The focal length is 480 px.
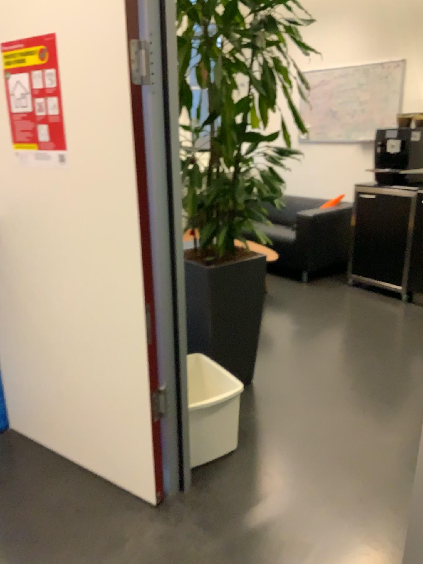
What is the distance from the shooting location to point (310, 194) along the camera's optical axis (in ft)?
16.3

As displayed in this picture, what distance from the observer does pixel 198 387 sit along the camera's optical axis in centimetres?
206

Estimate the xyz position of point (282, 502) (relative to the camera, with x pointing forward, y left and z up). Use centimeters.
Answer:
(181, -27, -86)

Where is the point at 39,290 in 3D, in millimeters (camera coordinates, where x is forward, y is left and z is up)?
(1848, 665, -58)

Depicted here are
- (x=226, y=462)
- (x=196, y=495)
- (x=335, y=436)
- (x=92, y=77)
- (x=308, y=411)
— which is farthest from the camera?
(x=308, y=411)

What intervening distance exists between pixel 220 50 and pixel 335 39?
113 inches

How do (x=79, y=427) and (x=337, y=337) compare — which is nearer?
(x=79, y=427)

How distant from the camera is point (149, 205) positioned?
152 centimetres

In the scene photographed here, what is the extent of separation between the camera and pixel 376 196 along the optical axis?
386 centimetres

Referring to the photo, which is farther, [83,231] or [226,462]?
[226,462]

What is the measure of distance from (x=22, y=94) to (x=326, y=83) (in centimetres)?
366

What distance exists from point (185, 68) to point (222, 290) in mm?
1040

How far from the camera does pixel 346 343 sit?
125 inches

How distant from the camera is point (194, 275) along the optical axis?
2236 mm

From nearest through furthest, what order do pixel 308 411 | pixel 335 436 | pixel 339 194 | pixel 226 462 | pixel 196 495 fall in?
pixel 196 495 < pixel 226 462 < pixel 335 436 < pixel 308 411 < pixel 339 194

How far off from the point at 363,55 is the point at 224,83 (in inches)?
112

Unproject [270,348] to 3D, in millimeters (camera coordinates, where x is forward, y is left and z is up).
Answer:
(3115, -396, -474)

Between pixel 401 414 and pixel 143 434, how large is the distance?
4.51 feet

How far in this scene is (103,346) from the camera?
1.71m

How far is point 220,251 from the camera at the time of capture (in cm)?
237

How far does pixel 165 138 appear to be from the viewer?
4.97ft

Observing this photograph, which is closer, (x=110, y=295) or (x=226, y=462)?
(x=110, y=295)

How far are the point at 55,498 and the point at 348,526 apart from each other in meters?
1.11
